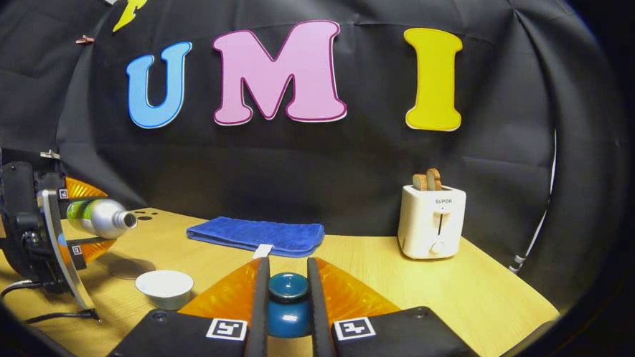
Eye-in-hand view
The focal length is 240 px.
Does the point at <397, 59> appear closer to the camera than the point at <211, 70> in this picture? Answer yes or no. Yes
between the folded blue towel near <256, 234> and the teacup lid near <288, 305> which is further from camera The folded blue towel
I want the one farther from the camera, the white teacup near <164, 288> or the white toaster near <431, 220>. The white toaster
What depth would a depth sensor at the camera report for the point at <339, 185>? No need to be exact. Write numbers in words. Sixty-three centimetres
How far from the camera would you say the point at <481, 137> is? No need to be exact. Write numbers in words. Fifty centimetres
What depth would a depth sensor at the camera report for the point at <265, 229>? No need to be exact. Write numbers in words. Sixty-four centimetres
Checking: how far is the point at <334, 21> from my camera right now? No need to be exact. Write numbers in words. Forty-nine centimetres
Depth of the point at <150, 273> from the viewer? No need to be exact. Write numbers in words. Twenty-four centimetres
